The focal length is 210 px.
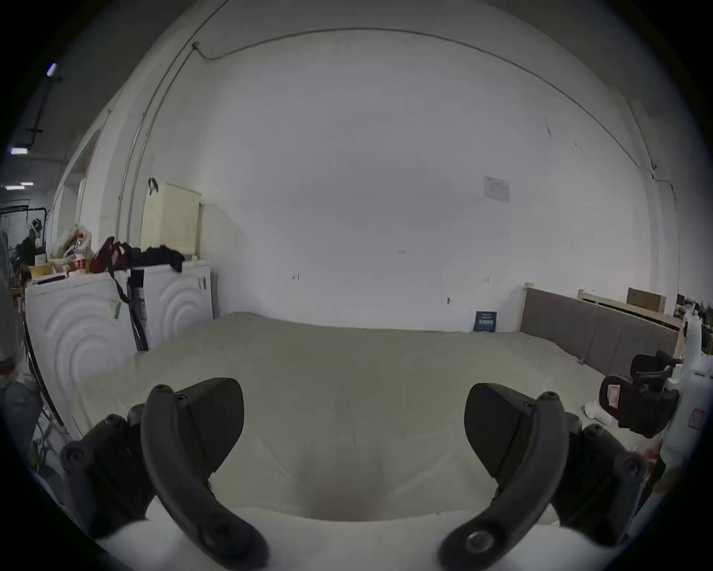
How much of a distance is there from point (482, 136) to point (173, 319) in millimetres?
2315

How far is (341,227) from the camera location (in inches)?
48.97

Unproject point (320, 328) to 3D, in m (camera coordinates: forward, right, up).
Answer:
(1.147, -0.203, -0.236)

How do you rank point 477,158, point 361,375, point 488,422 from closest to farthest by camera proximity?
point 488,422, point 361,375, point 477,158

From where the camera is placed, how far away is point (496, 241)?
1.199 m

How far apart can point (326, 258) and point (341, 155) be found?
0.686m

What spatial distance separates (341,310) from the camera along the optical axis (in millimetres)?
1302

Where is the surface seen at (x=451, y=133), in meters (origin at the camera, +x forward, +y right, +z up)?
(1.121, 0.658, 1.066)

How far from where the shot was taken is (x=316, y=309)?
51.58 inches

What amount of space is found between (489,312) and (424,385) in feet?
3.069

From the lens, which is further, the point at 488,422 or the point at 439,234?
the point at 439,234

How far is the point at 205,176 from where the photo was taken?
1.223 metres

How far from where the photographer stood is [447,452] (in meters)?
0.351

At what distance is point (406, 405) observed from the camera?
1.762ft

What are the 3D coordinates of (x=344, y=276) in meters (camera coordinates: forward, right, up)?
(1.278, -0.079, 0.061)

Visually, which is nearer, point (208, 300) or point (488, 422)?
point (488, 422)

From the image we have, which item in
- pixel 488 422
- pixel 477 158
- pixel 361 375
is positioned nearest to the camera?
pixel 488 422

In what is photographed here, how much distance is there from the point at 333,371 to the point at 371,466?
398mm

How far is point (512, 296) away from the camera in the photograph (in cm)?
123.7

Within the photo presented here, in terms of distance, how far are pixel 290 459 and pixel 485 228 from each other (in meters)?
1.508

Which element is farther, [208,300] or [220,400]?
[208,300]

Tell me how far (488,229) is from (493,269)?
0.272 meters

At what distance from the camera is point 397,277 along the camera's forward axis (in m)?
1.263
